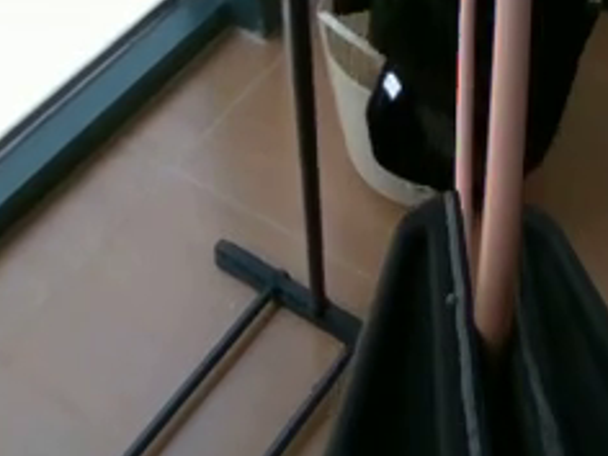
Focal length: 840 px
Of the spot at pixel (94, 385) and the spot at pixel (32, 52), nearest the camera position is the spot at pixel (94, 385).
Of the spot at pixel (65, 349) and the spot at pixel (204, 112), nearest the camera position is the spot at pixel (65, 349).
The actual distance between the spot at pixel (264, 336) and the spot at pixel (32, 52) is close to 66 cm.
Measured from the camera, the spot at pixel (158, 380) is 130 cm away.
From where the picture was taken, the spot at pixel (264, 336) is about 133 cm away.
